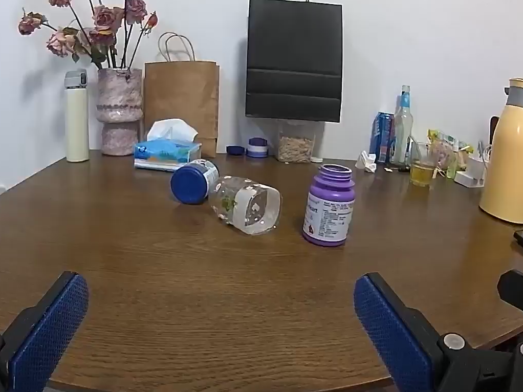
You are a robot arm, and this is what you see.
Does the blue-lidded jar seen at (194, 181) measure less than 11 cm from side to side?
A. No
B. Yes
B. Yes
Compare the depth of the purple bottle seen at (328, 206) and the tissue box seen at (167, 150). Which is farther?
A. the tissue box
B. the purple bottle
A. the tissue box
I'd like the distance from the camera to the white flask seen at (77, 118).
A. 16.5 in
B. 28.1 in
B. 28.1 in
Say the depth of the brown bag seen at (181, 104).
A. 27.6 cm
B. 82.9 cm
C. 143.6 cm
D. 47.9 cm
B. 82.9 cm
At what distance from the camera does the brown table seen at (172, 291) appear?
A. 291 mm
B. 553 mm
A. 291 mm
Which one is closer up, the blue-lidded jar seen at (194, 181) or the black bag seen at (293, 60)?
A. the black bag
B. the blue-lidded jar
B. the blue-lidded jar
